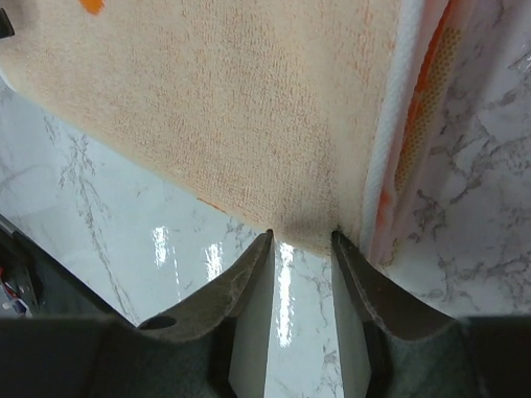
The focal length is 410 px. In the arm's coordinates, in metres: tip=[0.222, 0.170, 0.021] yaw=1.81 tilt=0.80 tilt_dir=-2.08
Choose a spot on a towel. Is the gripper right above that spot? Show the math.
Towel: pixel (248, 66)
Where the gripper would land: (309, 239)
Error right in the picture ≈ -0.021 m
Error up in the picture ≈ 0.061 m
Picture right, in the arm's axes = (cos(yaw), sin(yaw)) = (cos(1.81), sin(1.81)) = (-0.237, 0.972)
Picture up, in the arm's axes = (-sin(yaw), cos(yaw)) = (-0.972, -0.237)
Move = error right × picture right + error up × picture up = -0.021 × (-0.237, 0.972) + 0.061 × (-0.972, -0.237) = (-0.054, -0.035) m
Target = tip + move = (0.222, 0.170) + (-0.054, -0.035) = (0.168, 0.135) m
Length of the move = √((-0.054)² + (-0.035)²) = 0.064 m
Lined up (within 0.02 m)? 0.064 ≥ 0.02, so no
